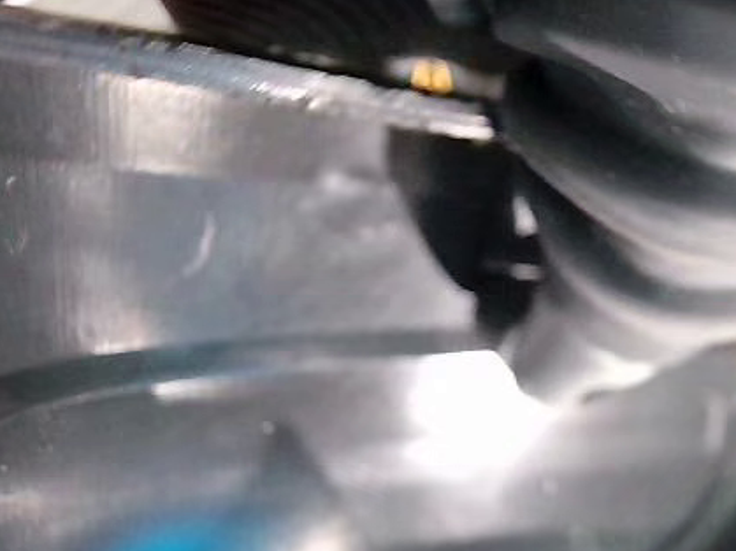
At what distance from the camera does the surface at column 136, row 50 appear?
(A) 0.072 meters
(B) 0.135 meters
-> (A)
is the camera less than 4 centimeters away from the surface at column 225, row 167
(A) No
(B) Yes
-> (A)
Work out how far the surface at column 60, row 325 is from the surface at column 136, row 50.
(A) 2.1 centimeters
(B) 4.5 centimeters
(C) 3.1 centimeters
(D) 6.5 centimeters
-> (B)
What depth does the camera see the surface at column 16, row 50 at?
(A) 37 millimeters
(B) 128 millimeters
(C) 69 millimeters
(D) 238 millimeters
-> (C)
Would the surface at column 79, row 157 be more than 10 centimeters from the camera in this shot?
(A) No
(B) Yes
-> (A)
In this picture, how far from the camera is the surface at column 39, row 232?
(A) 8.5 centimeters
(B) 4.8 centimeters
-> (A)
